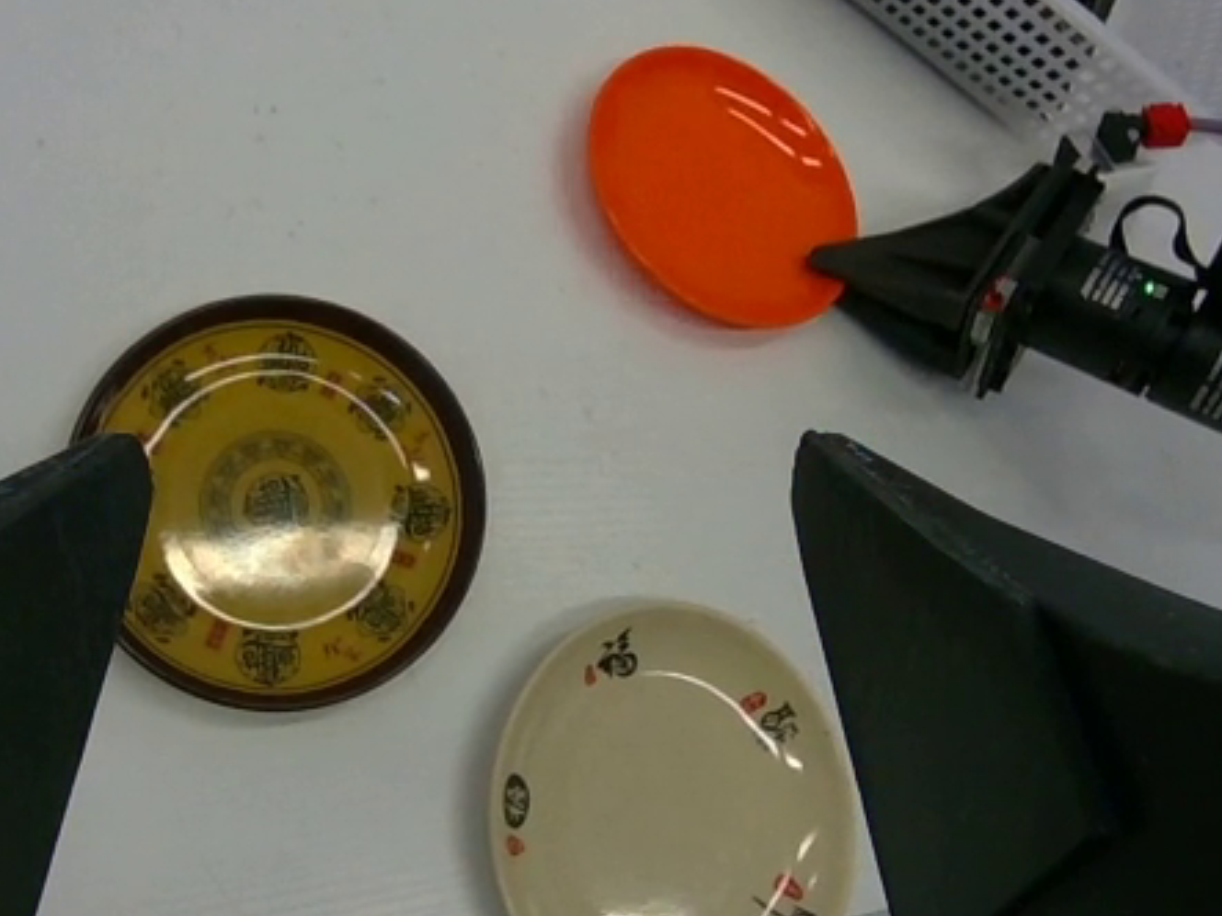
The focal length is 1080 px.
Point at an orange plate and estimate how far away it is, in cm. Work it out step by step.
Pixel: (718, 177)
Edge pixels: (611, 75), (835, 300)
Span in pixels = √((835 - 611)² + (300 - 75)²) = 317 px
Physical span ≈ 14.9 cm
Depth = focal length · physical span / span in pixels = 1080 · 14.9 / 317 = 50.8 cm
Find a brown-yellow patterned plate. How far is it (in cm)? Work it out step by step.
Pixel: (315, 531)
Edge pixels: (242, 300), (335, 700)
Span in pixels = √((335 - 242)² + (700 - 300)²) = 411 px
Physical span ≈ 14.7 cm
Depth = focal length · physical span / span in pixels = 1080 · 14.7 / 411 = 38.6 cm
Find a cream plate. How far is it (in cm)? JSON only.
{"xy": [671, 790], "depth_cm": 40.3}
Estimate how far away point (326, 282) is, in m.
0.430
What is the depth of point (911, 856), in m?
0.108
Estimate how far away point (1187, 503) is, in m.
0.563
